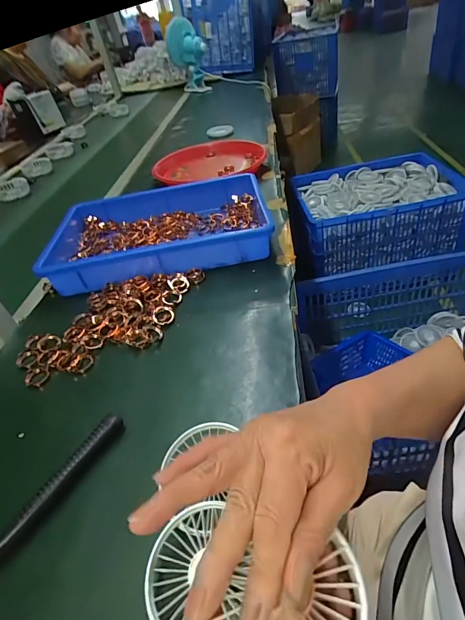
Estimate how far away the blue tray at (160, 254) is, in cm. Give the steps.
Edge pixels: (32, 268), (273, 223)
True size ≈ 43.2 cm
Size in the image = √((273 − 32)² + (268 − 223)²) = 245 px
Focal length ≈ 360 px
Depth = focal length × true size / size in the image = 360 × 43.2 / 245 = 63.5 cm
